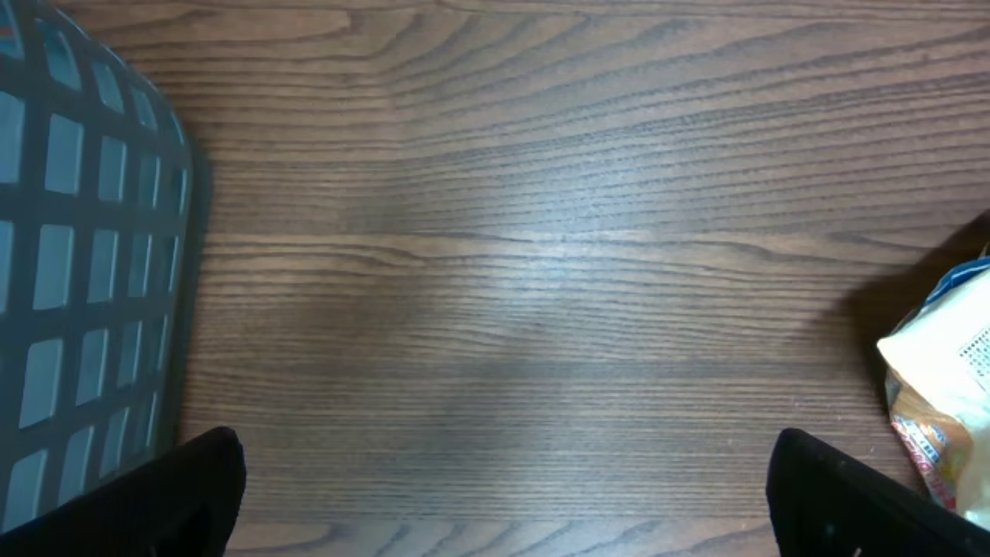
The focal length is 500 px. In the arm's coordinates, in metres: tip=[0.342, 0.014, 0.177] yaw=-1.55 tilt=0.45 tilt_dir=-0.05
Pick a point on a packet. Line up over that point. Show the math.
Packet: pixel (936, 347)
Going straight down, the gripper lands at: (484, 339)
Offset right in the image ≈ 0.227 m
Offset up in the image ≈ 0.002 m
Image right, in the arm's axes = (cos(yaw), sin(yaw)) = (cos(-1.55), sin(-1.55)) = (0.021, -1.000)
Image up, in the arm's axes = (-sin(yaw), cos(yaw)) = (1.000, 0.021)
Move = offset right · image right + offset up · image up = 0.227 · (0.021, -1.000) + 0.002 · (1.000, 0.021) = (0.007, -0.227) m
Target = tip + move = (0.342, 0.014) + (0.007, -0.227) = (0.349, -0.213) m
Length of the move = √(0.007² + (-0.227)²) = 0.227 m
Lined up already (within 0.02 m)? 0.227 ≥ 0.02, so no
